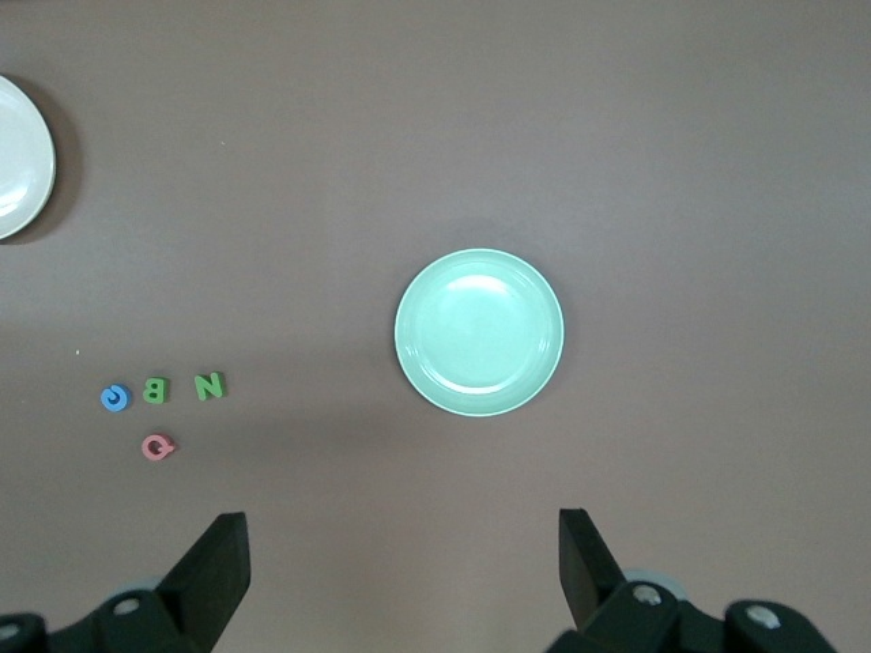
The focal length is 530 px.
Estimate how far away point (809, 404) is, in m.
0.651
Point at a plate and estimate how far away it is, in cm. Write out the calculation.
Position in the image: (479, 316)
Edge pixels: (395, 332), (562, 332)
Apparent span = 562 − 395 = 167 px
Actual span ≈ 19.8 cm
Distance from the camera = focal length × actual span ÷ apparent span = 530 × 19.8 ÷ 167 = 62.8 cm
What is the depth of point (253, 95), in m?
0.615
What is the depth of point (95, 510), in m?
0.664
